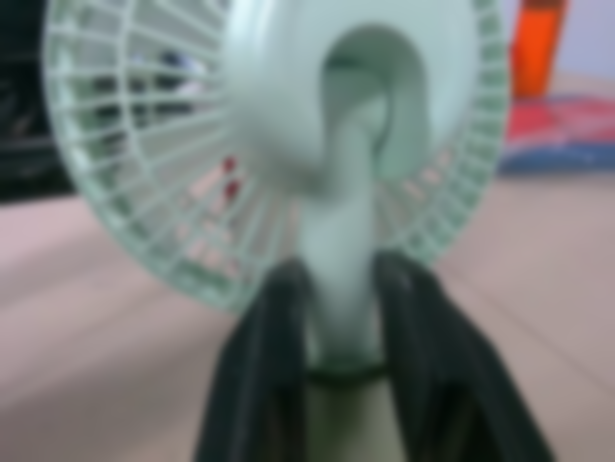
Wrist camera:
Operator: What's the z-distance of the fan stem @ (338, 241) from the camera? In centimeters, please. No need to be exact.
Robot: I'd say 8 cm.
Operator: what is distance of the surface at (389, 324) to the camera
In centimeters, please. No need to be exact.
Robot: Depth: 8 cm.
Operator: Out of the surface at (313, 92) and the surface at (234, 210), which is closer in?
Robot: Should be the surface at (313, 92).
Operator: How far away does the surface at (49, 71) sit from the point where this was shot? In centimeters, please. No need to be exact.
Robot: The camera is 9 cm from the surface at (49, 71).
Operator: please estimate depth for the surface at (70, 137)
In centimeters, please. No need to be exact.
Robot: Around 9 cm.
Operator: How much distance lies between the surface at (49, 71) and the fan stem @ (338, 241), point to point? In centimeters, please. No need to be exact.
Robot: The distance is about 8 cm.
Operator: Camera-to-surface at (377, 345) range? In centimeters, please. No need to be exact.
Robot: Looks like 10 cm.
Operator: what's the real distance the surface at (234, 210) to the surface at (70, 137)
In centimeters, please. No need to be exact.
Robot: Straight line: 4 cm.
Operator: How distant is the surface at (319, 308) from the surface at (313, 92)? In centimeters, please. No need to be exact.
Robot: approx 5 cm
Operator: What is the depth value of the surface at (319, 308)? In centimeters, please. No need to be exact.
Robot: Close to 9 cm.
